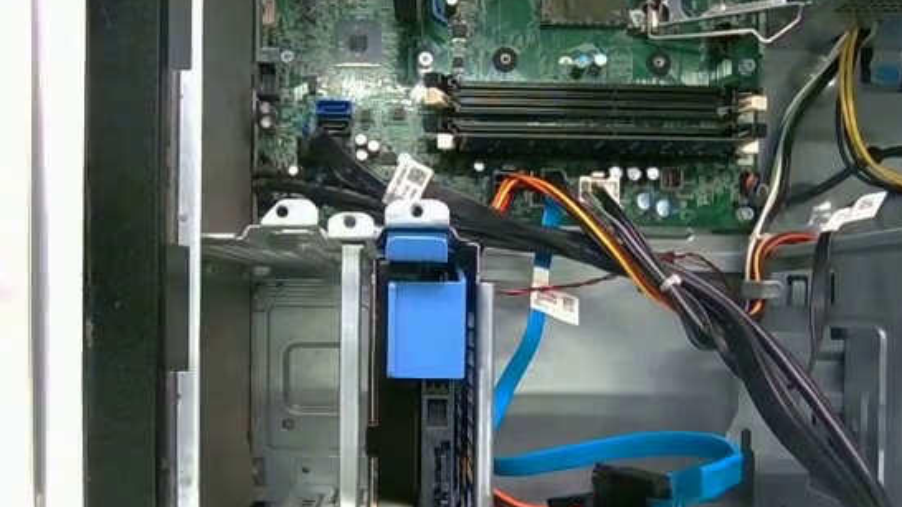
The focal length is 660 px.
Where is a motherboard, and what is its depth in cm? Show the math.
Pixel: (471, 38)
Endpoints: (259, 57), (761, 67)
Apparent size = √((761 − 259)² + (67 − 57)²) = 502 px
Actual size ≈ 24.5 cm
Distance from the camera = focal length × actual size / apparent size = 660 × 24.5 / 502 = 32.2 cm
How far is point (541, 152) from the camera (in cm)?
31.0
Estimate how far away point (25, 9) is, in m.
0.334
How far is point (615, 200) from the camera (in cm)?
29.1
